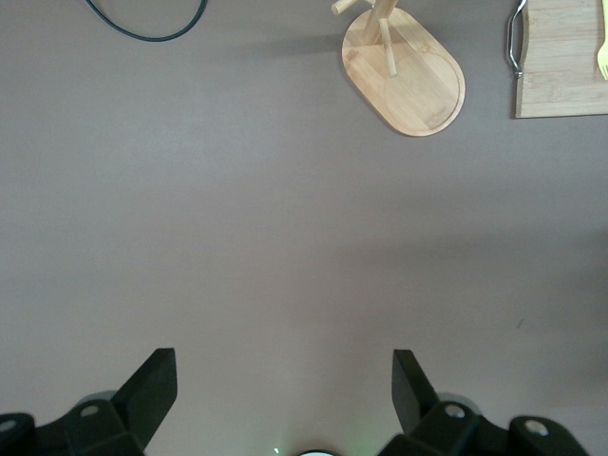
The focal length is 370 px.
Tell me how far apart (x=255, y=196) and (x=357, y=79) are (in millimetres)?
251

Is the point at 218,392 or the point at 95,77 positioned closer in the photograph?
the point at 95,77

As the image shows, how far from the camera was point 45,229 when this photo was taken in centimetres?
64.5

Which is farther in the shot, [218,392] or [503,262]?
[218,392]

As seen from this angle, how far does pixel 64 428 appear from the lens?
0.099m

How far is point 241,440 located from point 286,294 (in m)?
0.315

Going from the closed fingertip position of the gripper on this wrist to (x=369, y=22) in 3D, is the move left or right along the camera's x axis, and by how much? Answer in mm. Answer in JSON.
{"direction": "right", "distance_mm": 97}

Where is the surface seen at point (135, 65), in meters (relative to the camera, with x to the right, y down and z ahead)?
(-0.278, -0.271, 0.591)

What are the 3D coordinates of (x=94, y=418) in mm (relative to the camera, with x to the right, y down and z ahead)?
(-59, 51, 101)

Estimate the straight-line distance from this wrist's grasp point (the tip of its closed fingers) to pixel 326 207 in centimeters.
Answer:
47.7

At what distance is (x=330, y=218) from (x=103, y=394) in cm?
54.8

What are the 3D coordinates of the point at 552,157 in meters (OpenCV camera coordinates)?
(0.406, -0.124, 0.604)

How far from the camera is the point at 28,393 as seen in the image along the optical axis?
0.708 meters

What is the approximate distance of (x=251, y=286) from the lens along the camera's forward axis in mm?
657

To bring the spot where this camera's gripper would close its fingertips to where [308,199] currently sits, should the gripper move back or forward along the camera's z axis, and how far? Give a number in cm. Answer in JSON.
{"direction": "forward", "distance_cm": 46.2}

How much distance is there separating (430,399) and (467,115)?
0.581m

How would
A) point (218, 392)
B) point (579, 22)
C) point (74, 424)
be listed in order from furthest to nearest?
point (218, 392), point (579, 22), point (74, 424)

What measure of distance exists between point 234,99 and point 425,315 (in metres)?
0.498

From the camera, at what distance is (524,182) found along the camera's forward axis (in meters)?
0.613

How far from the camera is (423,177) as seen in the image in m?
0.615

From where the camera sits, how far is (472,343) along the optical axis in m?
0.669

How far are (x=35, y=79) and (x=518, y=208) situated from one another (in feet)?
2.725

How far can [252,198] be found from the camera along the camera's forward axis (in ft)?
2.059

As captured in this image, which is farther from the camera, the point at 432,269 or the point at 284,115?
the point at 432,269

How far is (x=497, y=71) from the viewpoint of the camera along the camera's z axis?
581mm

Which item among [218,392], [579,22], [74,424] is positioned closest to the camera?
[74,424]

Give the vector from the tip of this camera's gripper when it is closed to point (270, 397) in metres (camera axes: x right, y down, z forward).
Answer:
(-0.060, 0.253, 0.534)
